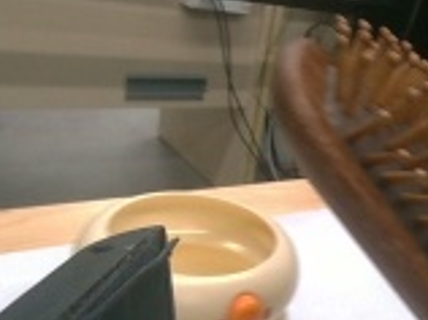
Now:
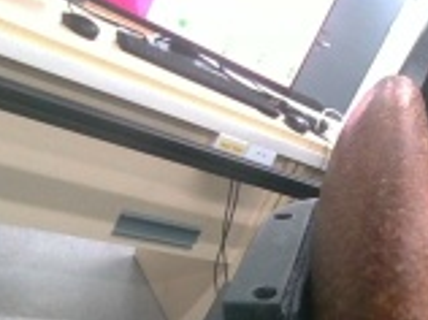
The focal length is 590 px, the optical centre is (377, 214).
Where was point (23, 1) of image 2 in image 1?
out of view
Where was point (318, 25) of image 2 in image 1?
out of view
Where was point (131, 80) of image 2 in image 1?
out of view
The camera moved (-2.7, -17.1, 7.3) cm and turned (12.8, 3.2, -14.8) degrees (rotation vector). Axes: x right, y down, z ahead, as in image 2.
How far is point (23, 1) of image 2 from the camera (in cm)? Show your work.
Match in image 1: out of view, so can't triangulate
Depth ≈ 127.6 cm
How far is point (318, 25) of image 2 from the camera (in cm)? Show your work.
Match in image 1: out of view, so can't triangulate
Depth ≈ 174.7 cm
